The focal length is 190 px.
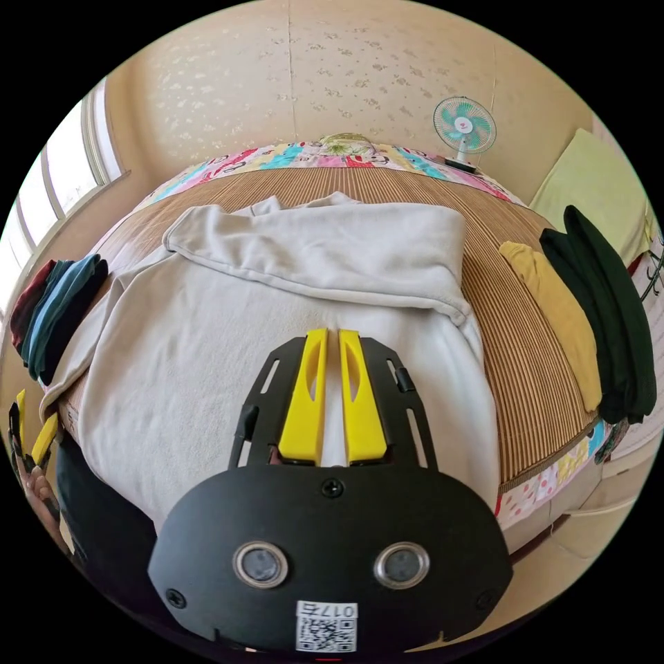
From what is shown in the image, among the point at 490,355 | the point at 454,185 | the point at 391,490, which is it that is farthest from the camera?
the point at 454,185

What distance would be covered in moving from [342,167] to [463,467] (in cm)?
73.8

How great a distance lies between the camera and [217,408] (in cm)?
12.9

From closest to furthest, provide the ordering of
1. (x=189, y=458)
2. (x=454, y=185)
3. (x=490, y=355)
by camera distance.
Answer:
(x=189, y=458) → (x=490, y=355) → (x=454, y=185)

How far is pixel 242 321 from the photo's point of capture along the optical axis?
0.169m

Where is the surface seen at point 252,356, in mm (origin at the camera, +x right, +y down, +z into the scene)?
(-64, 14, 151)

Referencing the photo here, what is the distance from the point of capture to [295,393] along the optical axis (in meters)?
0.080

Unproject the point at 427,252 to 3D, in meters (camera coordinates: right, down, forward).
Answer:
(0.096, -0.086, 0.165)

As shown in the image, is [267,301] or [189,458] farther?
[267,301]

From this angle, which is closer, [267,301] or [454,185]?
[267,301]

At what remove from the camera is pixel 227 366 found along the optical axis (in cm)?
14.6

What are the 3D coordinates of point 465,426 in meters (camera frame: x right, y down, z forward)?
(0.102, 0.065, 0.117)

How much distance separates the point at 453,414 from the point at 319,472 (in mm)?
123

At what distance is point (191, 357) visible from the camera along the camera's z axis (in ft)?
0.493

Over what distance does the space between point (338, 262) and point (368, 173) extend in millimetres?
473

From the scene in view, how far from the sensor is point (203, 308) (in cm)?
17.8

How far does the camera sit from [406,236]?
0.586ft

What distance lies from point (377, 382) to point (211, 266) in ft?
0.759

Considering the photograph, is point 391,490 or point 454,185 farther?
point 454,185

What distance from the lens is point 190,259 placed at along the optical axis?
0.209m

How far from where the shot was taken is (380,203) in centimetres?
30.7

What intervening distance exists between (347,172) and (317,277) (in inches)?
19.12

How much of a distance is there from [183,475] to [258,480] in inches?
4.86
